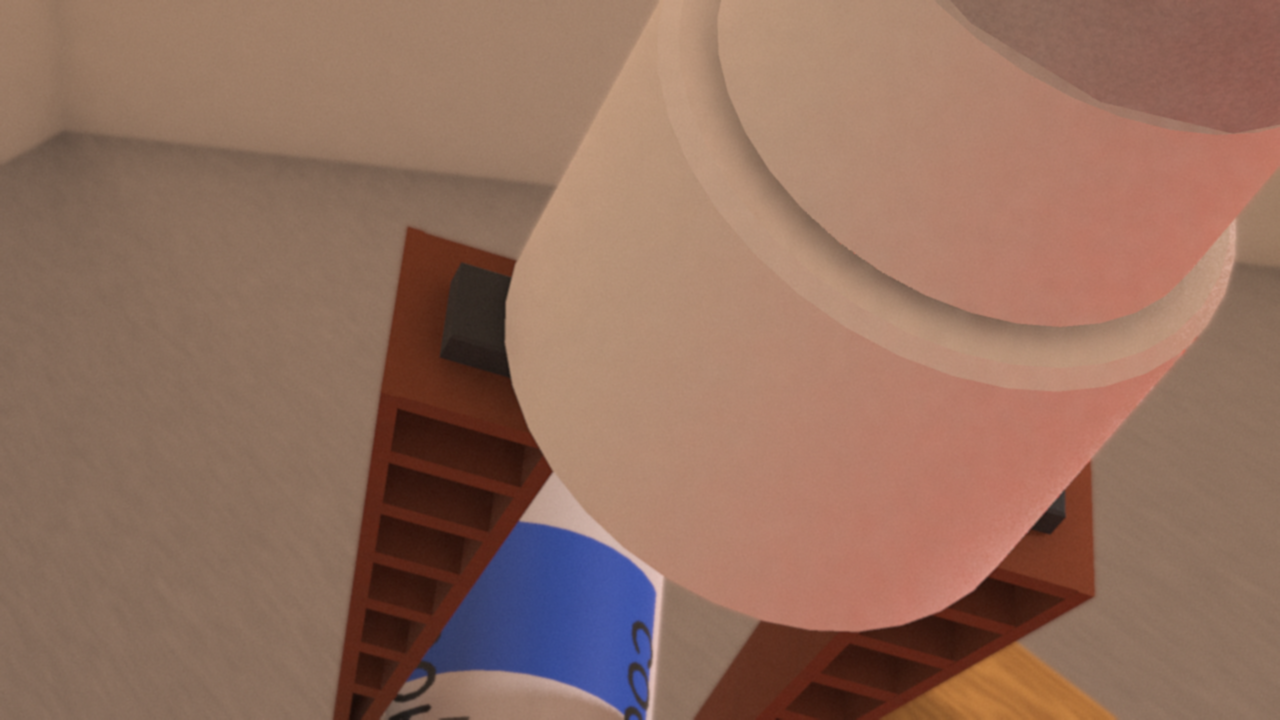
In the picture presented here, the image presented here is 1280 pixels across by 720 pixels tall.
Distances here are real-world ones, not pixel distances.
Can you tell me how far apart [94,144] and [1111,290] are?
13.616 feet

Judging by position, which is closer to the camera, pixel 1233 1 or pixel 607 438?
pixel 1233 1

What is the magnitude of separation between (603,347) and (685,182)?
0.033m

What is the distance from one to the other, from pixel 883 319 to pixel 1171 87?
0.050 m

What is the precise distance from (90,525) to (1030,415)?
2.784 metres

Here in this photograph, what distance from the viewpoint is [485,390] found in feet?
1.360

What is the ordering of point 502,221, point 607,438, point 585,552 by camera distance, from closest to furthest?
point 607,438, point 585,552, point 502,221

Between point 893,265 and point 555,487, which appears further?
point 555,487

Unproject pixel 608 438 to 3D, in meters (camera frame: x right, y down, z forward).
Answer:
(-0.004, 0.010, 0.388)

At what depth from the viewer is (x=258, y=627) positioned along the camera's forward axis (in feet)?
9.349

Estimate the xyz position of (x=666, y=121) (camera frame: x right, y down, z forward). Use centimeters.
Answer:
(0.3, -3.0, 36.2)

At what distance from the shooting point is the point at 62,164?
429.6 centimetres

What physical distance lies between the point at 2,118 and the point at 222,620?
1.625m

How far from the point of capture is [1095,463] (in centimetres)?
330.7

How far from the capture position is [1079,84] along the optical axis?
32.1 centimetres

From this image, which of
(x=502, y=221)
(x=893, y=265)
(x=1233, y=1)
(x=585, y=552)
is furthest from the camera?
(x=502, y=221)

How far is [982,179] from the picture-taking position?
337 millimetres

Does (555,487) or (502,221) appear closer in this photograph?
(555,487)

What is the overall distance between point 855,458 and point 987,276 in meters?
0.033

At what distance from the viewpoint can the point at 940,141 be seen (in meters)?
0.336

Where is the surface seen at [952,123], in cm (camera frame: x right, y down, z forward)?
(3.6, -2.7, 33.3)

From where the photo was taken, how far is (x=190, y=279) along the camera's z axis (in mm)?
3823

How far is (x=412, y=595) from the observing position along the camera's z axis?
46.2cm
